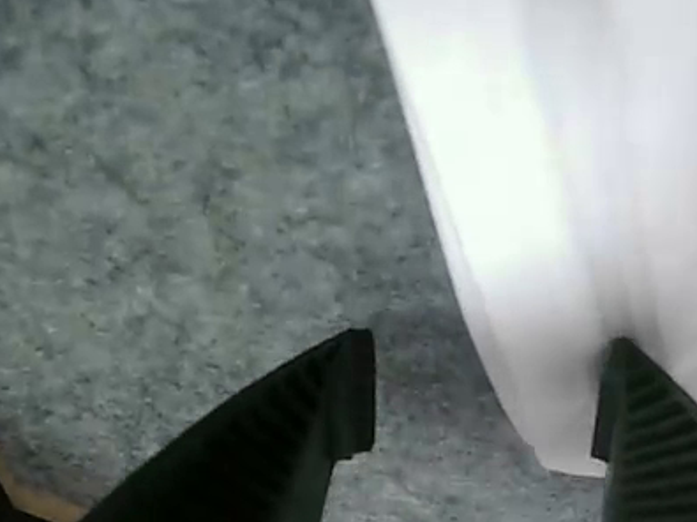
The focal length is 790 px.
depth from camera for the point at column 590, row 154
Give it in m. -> Depth: 0.099m.
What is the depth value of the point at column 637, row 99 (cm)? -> That's 9.3cm.
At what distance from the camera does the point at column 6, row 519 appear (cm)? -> About 19.0cm.
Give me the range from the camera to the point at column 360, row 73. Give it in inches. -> It's roughly 3.8in from the lens.
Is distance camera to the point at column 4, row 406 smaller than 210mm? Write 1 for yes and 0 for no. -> 1
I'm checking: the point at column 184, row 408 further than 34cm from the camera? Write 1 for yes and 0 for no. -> 0
